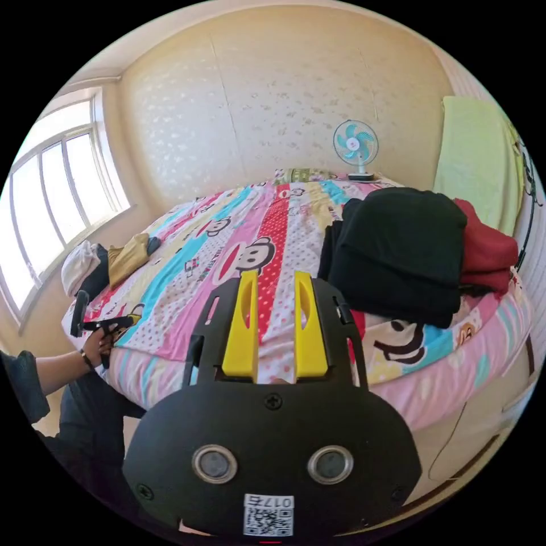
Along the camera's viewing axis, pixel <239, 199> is 1.042 meters out.
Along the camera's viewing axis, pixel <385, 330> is 0.207 meters out.
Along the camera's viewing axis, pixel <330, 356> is 0.063 meters out.
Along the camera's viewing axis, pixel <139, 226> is 1.352 meters out.
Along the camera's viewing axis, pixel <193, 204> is 1.339 meters out.
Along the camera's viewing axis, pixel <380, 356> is 0.185 meters out.
